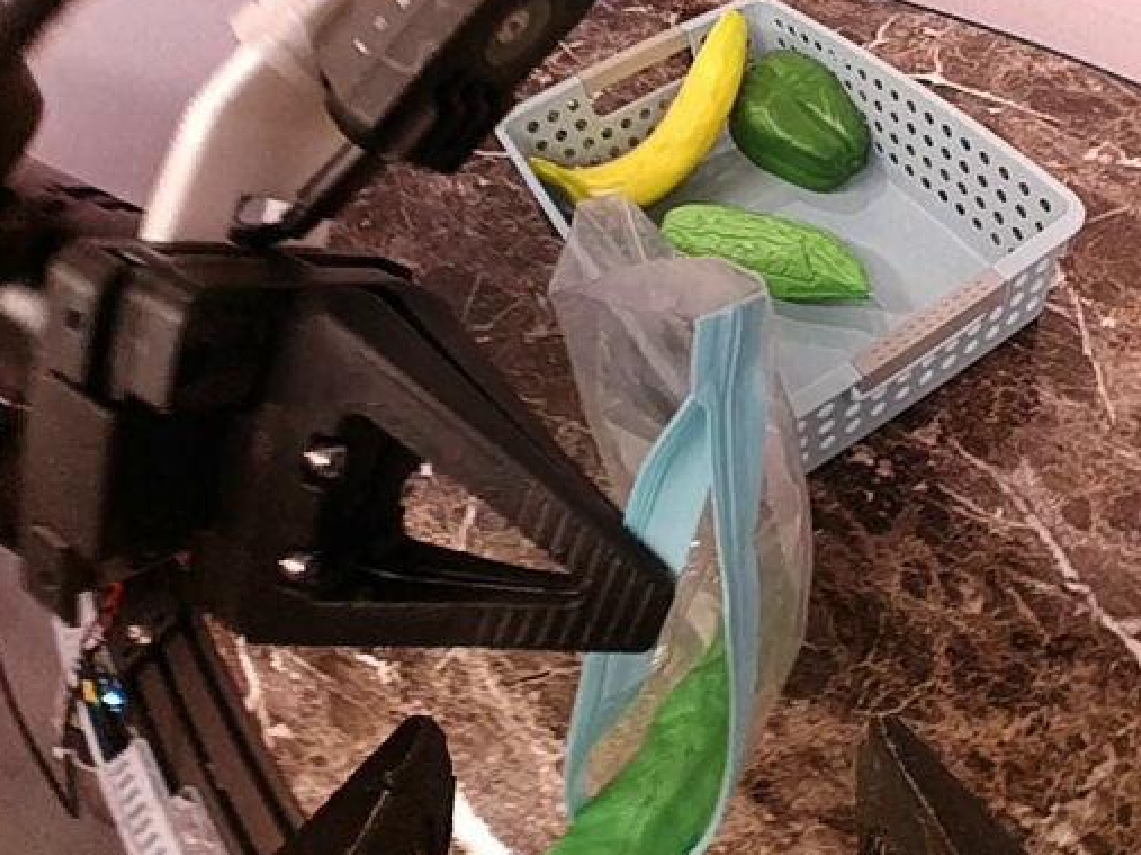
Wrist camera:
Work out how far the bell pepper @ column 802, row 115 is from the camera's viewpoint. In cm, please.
Approximately 43.7 cm.

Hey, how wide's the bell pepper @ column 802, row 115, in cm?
8.6 cm or so.

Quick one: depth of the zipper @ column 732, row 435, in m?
0.120 m, roughly.

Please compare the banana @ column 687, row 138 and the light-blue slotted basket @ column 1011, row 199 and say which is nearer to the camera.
The light-blue slotted basket, it seems.

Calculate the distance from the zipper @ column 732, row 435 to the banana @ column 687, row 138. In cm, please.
Roughly 35.4 cm.

